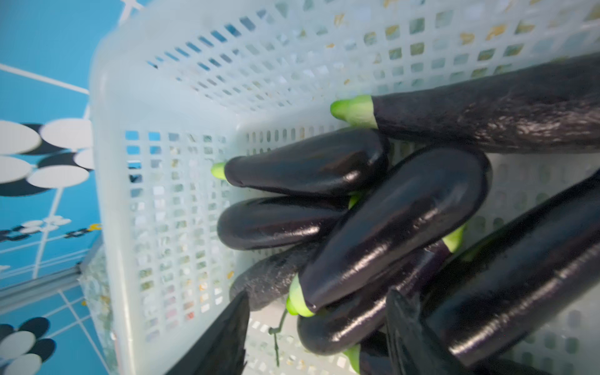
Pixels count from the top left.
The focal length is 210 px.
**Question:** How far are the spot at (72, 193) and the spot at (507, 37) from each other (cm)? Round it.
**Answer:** approximately 56cm

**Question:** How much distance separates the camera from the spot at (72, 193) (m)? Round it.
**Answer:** approximately 0.35m

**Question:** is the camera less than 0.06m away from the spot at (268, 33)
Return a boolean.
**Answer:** false

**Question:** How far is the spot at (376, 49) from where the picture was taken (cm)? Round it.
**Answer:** approximately 12cm

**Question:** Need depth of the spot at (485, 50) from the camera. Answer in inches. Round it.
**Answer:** approximately 4in

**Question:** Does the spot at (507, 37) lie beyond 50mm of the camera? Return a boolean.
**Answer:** true

